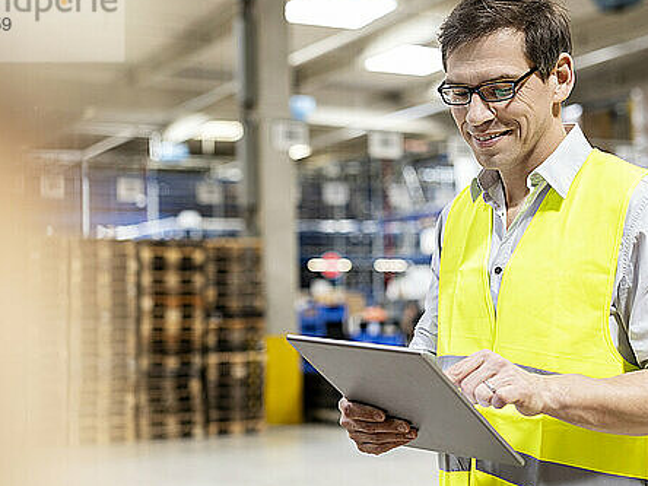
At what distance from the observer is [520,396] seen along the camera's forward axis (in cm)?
127

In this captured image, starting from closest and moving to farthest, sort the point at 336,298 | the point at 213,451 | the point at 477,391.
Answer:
the point at 477,391 < the point at 213,451 < the point at 336,298

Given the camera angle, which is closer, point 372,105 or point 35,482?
point 35,482

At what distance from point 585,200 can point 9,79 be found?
3.59 ft

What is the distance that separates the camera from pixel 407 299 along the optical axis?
13156 mm

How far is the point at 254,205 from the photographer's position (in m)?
10.7

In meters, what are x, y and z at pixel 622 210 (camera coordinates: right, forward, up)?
(0.44, 1.39, 0.05)

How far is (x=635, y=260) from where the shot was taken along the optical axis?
1.38 meters

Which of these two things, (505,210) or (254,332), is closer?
(505,210)

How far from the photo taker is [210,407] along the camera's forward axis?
9.47m

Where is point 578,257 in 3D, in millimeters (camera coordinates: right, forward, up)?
(384, 1413, -22)

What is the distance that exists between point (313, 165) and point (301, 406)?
4202 millimetres

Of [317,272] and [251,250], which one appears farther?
[317,272]

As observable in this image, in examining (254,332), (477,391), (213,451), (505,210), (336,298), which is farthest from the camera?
(336,298)

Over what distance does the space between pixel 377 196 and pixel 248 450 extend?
665 centimetres

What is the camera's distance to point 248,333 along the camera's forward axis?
10.0 metres

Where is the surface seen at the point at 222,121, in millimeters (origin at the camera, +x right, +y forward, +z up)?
(-1249, 11651, 1492)

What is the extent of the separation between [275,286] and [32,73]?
28.2 ft

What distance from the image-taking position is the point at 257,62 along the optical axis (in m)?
10.4

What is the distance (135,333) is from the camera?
30.9 feet

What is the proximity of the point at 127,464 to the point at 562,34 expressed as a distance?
18.9 feet

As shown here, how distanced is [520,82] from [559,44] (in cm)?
10

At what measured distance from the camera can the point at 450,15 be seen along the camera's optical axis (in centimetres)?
152
